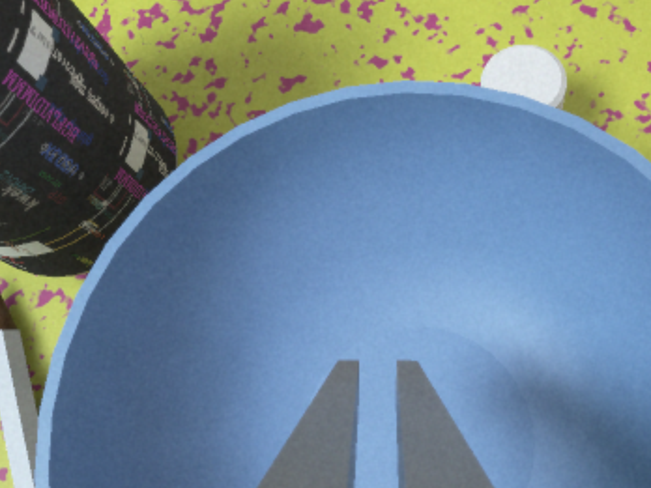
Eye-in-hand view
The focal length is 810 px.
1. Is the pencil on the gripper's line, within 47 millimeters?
Nope.
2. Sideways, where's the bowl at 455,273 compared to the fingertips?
Right: 20 millimeters.
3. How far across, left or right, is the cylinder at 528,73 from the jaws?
Right: 38 millimeters.
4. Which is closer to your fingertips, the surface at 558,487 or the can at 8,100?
The surface at 558,487.
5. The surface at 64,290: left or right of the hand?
Left.
